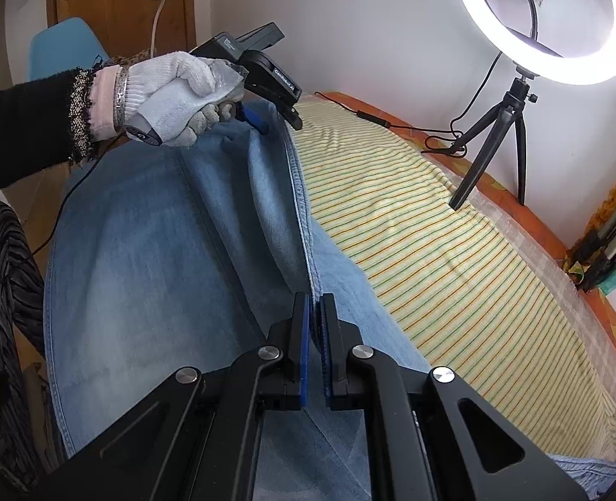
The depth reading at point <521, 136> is 24.4 centimetres.
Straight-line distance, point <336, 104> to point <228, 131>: 27.6 centimetres.
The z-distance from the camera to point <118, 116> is 12.7 centimetres.
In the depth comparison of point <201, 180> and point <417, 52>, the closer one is point <201, 180>.
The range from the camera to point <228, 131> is 30.6 centimetres.
